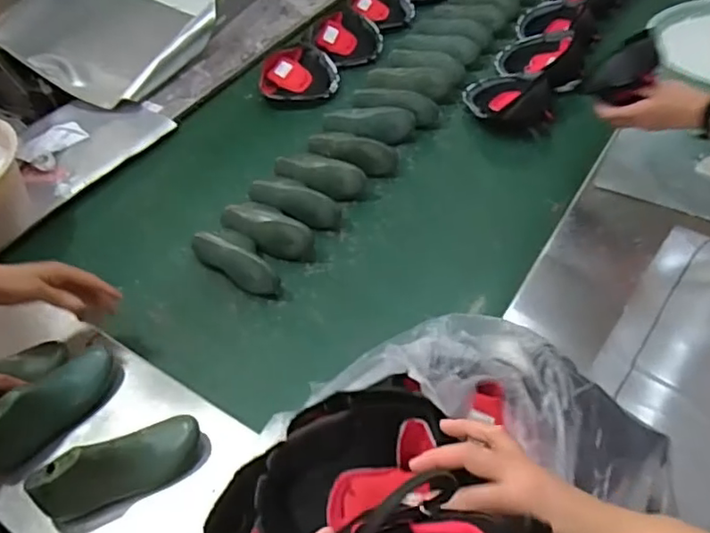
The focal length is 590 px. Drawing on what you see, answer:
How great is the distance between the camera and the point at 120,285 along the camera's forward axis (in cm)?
93.4

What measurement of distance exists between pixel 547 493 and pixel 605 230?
0.624m

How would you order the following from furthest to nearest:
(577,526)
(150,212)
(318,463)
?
(150,212) → (318,463) → (577,526)

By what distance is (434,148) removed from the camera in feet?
3.646

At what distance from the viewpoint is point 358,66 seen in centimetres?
131.1

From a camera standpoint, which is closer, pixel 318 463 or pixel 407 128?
pixel 318 463

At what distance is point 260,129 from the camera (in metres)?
1.193

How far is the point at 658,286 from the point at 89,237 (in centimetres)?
88.5

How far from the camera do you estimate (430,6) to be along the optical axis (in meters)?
1.428

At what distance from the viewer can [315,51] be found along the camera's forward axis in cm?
126.7

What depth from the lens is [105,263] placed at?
3.125 ft

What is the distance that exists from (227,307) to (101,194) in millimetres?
372

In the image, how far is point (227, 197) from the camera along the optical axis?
1.078 m

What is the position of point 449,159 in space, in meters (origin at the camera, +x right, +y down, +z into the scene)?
(0.176, -0.198, 1.089)

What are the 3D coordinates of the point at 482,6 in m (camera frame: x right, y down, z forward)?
(0.289, -0.587, 1.329)

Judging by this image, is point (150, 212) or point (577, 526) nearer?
point (577, 526)

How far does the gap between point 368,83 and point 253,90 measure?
0.256m

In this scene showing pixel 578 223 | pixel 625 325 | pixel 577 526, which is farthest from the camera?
pixel 578 223

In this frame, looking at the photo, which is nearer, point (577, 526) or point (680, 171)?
point (577, 526)

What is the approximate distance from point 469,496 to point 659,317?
0.513 meters

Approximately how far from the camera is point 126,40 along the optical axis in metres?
1.462

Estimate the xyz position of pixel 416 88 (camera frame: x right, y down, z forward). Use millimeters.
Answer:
(122, -354, 1173)

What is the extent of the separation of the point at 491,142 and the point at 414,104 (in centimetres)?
16.7
